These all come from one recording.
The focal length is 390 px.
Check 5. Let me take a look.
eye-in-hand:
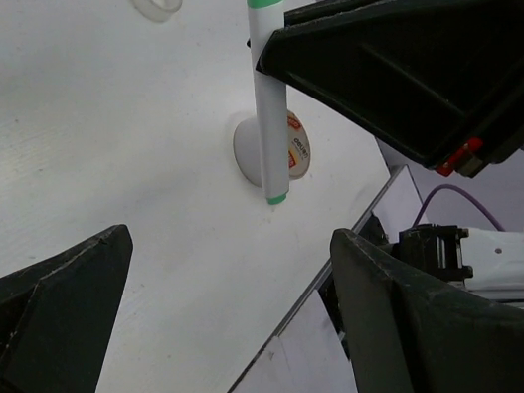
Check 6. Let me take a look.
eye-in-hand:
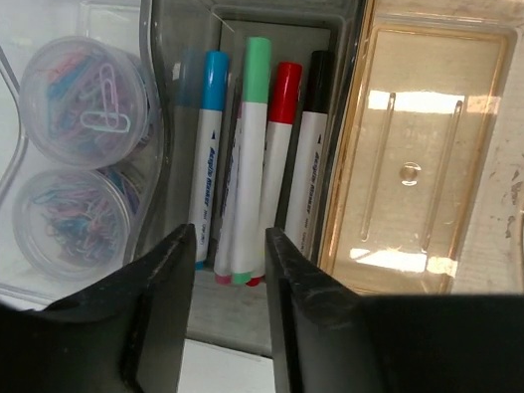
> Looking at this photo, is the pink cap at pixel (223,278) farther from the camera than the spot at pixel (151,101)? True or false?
True.
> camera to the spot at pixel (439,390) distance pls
0.032 metres.
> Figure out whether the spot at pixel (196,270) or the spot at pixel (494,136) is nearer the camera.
The spot at pixel (494,136), by the look of it.
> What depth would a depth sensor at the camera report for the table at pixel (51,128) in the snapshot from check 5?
Around 0.292 metres.
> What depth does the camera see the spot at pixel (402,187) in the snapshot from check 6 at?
About 0.210 metres from the camera.
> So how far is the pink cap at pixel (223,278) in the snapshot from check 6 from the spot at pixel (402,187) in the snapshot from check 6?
That's roughly 0.109 metres.
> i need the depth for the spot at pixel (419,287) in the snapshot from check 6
It's 0.218 metres away.
